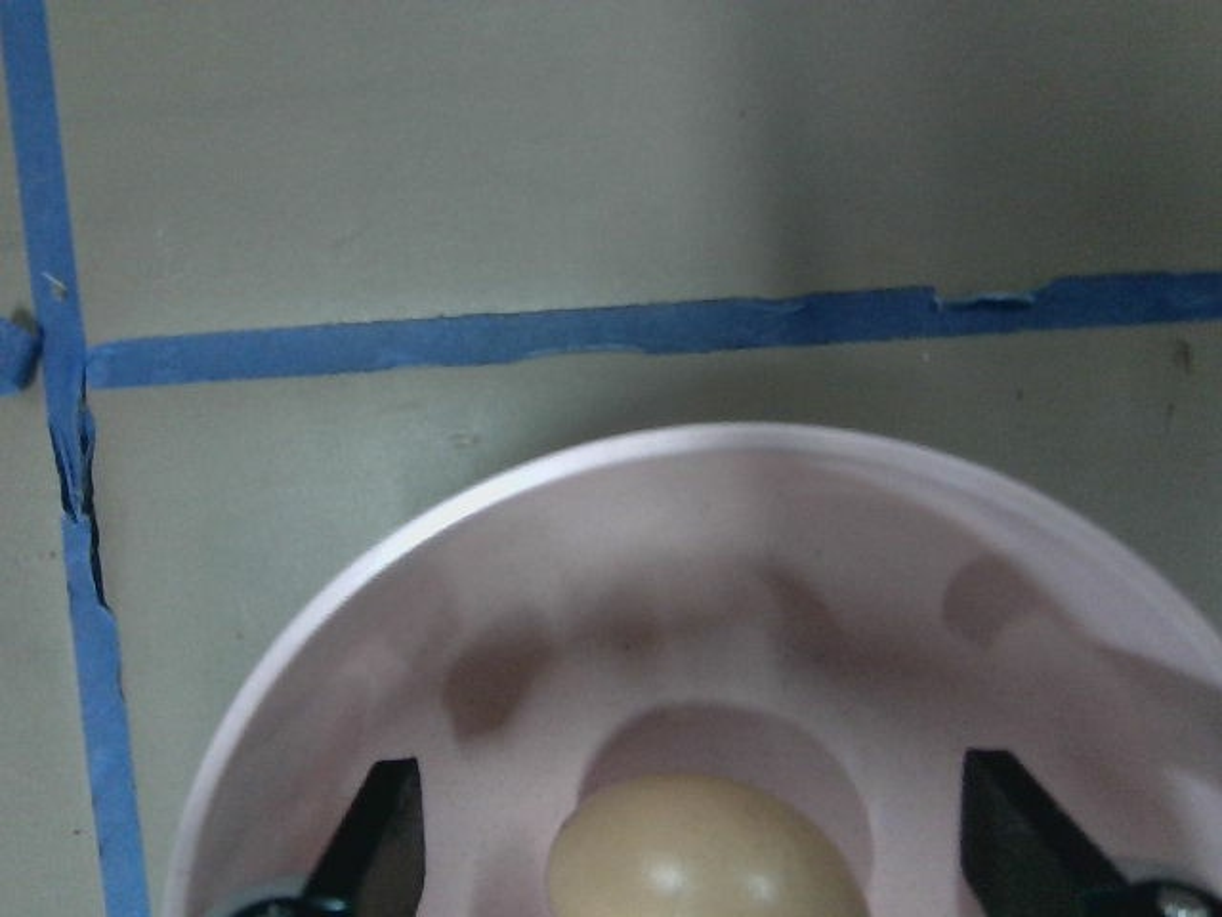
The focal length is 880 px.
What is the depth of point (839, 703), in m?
0.17
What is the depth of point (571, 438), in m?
0.18
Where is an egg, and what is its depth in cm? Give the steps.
Pixel: (669, 845)
Edges: (552, 845), (833, 845)
Size in the image = 833 - 552 = 281 px
Actual size ≈ 5.0 cm
Distance from the camera = focal length · actual size / size in the image = 880 · 5.0 / 281 = 15.7 cm
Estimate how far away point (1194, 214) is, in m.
0.17
